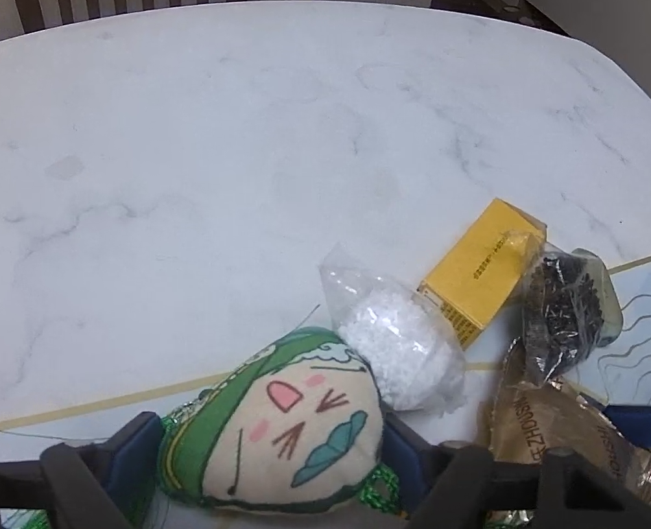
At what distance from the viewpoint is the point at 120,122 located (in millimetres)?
246

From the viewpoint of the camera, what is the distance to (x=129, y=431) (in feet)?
0.387

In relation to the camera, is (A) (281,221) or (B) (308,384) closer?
(B) (308,384)

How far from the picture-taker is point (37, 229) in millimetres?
197

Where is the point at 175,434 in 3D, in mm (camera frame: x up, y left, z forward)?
(-50, 44, 131)

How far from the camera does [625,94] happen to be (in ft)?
1.319

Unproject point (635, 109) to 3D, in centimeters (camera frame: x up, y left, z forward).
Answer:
(15.8, -30.9, 38.9)

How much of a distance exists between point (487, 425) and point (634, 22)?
218.4cm

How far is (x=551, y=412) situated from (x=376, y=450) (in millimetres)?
76

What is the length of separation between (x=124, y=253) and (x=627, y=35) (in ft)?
7.363

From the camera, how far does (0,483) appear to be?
7.2 centimetres

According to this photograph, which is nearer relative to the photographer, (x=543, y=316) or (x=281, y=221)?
(x=543, y=316)

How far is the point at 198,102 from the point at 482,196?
16.9 cm

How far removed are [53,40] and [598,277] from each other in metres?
0.385

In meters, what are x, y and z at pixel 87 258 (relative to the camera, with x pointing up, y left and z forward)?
(0.004, 0.103, 0.193)

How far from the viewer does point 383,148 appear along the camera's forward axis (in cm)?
26.6

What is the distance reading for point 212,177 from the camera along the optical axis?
231 mm

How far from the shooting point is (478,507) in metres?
0.075

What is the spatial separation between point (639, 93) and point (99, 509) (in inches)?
22.32

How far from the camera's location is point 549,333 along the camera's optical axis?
17.7 cm

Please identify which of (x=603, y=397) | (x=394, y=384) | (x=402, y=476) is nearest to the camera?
(x=402, y=476)

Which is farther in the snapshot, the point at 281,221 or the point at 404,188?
the point at 404,188

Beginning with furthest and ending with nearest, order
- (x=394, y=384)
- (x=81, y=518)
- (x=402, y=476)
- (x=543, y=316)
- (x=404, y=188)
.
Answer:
(x=404, y=188)
(x=543, y=316)
(x=394, y=384)
(x=402, y=476)
(x=81, y=518)
